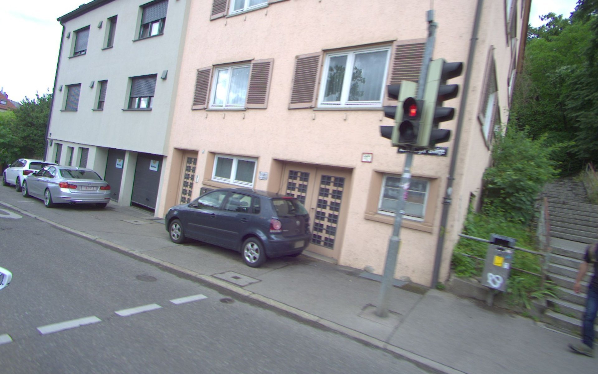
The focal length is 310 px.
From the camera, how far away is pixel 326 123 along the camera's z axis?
24.5 feet

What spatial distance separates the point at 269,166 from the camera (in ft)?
27.6

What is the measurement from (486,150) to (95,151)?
1586 centimetres

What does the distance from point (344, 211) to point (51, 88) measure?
23.3 meters

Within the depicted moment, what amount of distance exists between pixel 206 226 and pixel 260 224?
5.05 feet

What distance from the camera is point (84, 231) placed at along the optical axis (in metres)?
7.54

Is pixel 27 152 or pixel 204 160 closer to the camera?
pixel 204 160

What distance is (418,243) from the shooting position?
607 centimetres

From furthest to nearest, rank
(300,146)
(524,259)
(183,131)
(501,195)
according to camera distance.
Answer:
(183,131) > (501,195) > (300,146) > (524,259)

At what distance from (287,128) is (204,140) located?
11.3 ft

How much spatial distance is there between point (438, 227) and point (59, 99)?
818 inches

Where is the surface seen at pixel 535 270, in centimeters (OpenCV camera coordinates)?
(389, 120, 509)

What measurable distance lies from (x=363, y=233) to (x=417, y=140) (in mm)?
3074

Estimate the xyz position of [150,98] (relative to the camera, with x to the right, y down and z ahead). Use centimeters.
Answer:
(-600, -373, 1232)

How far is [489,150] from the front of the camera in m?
8.78

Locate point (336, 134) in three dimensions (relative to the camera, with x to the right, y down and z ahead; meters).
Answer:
(0.85, -1.38, 7.25)

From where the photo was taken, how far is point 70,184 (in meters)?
10.3

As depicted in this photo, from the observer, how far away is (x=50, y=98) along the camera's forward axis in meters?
20.8

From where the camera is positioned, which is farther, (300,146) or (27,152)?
(27,152)

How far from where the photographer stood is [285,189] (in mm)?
8448

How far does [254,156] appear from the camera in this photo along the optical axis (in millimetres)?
8931

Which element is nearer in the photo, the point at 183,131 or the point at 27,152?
the point at 183,131

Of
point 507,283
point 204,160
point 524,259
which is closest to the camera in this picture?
point 507,283
